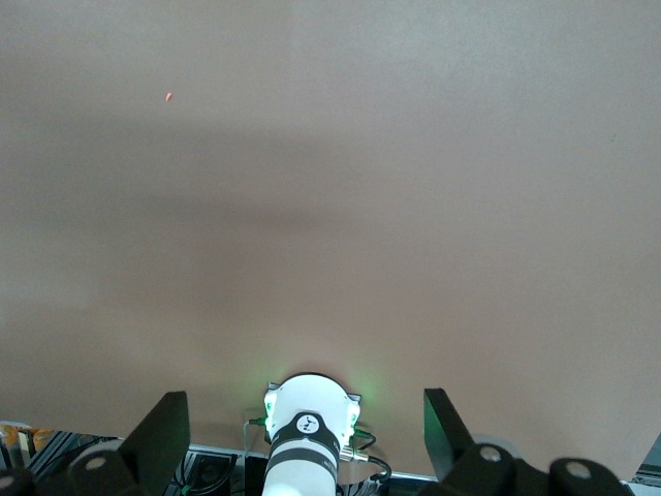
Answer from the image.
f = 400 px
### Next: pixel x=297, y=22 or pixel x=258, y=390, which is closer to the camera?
pixel x=297, y=22

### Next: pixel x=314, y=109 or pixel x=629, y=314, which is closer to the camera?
pixel x=314, y=109

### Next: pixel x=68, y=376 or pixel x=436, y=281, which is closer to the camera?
pixel x=436, y=281

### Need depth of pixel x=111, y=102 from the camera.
~23.1 inches

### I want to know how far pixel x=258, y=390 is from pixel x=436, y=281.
~15.9 inches

